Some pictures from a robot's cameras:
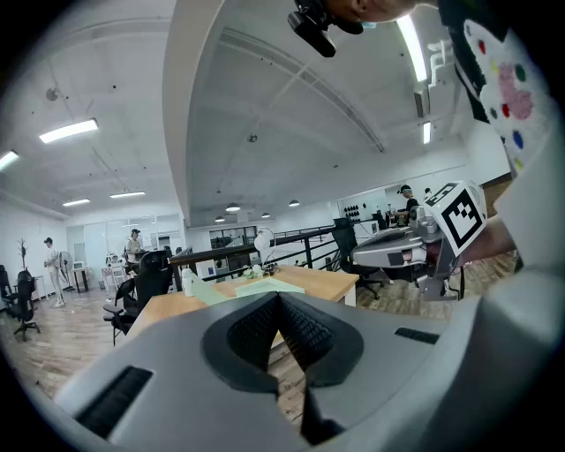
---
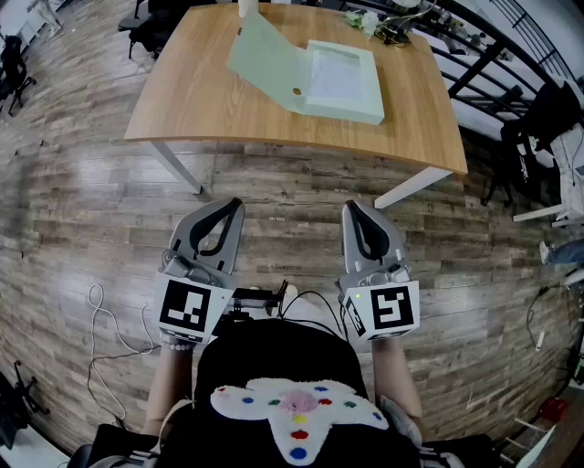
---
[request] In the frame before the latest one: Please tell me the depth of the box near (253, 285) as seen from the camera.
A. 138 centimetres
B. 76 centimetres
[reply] B
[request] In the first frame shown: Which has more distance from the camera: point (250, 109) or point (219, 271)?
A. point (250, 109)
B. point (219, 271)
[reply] B
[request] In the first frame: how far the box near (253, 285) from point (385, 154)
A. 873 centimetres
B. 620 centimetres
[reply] B
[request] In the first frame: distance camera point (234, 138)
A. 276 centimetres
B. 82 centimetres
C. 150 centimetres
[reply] A
